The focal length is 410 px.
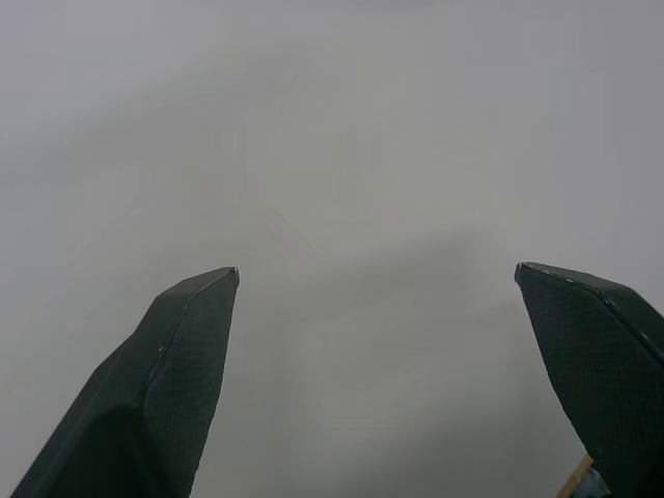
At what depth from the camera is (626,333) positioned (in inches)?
2.52

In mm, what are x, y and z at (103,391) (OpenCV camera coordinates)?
(-33, 20, 58)

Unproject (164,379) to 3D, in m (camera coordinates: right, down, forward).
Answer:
(-0.025, 0.019, 0.061)

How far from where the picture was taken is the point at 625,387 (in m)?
0.07

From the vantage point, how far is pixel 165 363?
61mm

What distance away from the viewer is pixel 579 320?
7.6 cm

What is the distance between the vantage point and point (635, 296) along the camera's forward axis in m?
0.07

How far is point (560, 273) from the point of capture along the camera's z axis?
85mm

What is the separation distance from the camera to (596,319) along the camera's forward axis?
0.232 ft

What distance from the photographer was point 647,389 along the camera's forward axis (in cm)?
6.0

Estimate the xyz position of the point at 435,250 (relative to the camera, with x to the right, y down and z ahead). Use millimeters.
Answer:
(31, 0, 122)

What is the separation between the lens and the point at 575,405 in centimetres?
7.9
